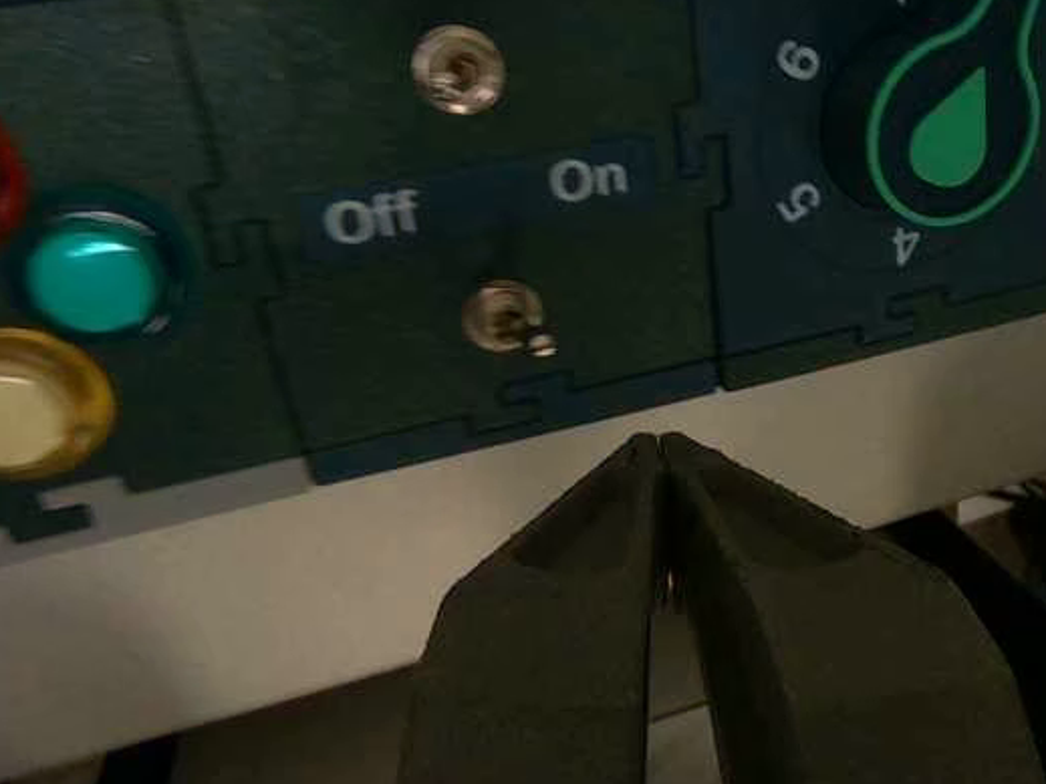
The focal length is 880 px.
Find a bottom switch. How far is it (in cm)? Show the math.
Position in the image: (504, 317)
Endpoints: (462, 318), (545, 318)
Span in the image = 545 − 462 = 83 px
Physical span ≈ 1.9 cm
Distance = focal length × physical span ÷ span in the image = 880 × 1.9 ÷ 83 = 20.1 cm
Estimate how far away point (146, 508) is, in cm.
19.5
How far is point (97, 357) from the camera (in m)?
0.180
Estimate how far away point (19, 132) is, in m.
0.162
